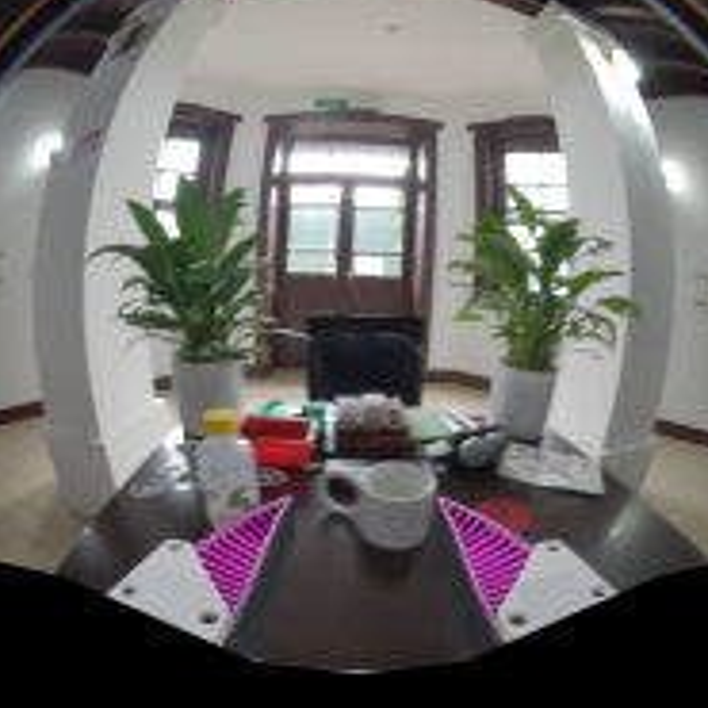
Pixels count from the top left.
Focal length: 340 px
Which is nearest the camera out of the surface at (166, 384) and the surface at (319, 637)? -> The surface at (319, 637), I think.
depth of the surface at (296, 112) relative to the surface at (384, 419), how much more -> It's 7.4 feet farther away.
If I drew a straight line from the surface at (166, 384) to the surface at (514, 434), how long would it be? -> Roughly 11.8 feet in a straight line.
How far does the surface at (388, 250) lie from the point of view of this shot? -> 12.1 feet, roughly.
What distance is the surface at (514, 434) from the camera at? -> It's about 2.2 feet away.
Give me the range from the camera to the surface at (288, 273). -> Its depth is about 12.2 feet.
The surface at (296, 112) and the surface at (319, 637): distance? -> Looks like 13.2 feet.
